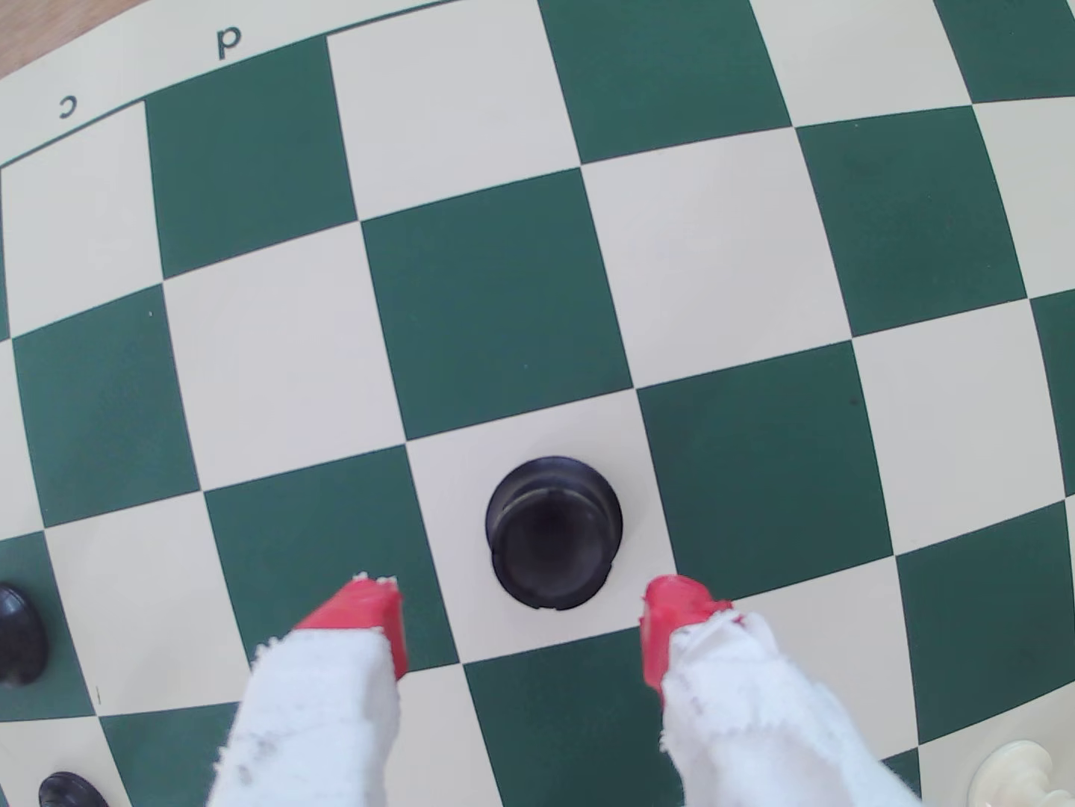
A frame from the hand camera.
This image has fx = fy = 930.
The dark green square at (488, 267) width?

around 0.037 m

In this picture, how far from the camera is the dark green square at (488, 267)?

around 0.146 m

